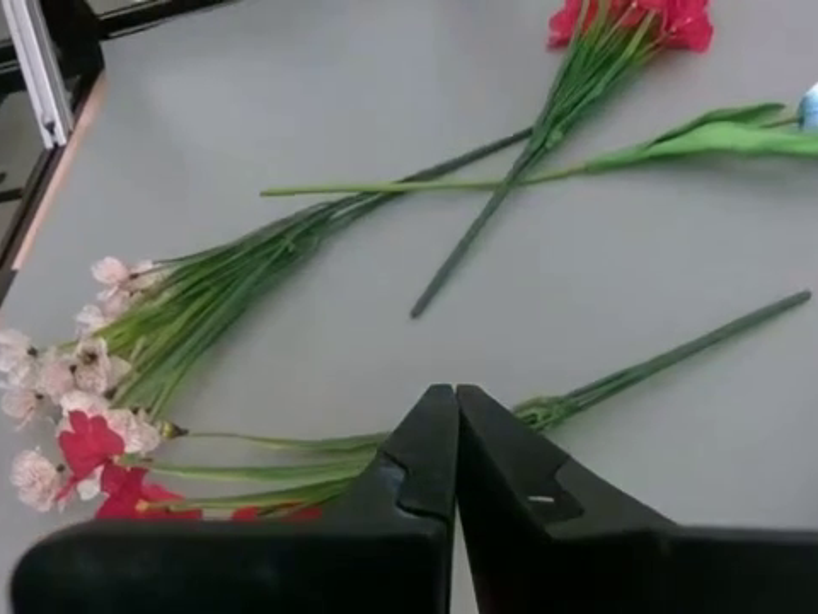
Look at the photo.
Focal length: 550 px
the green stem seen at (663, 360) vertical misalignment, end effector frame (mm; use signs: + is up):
-44
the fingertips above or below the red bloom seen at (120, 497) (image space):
above
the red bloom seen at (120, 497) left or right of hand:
left
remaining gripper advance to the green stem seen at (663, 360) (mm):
111
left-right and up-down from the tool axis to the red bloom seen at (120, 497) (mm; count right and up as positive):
[-111, -73]
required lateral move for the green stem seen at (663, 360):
right
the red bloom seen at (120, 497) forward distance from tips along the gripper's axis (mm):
61
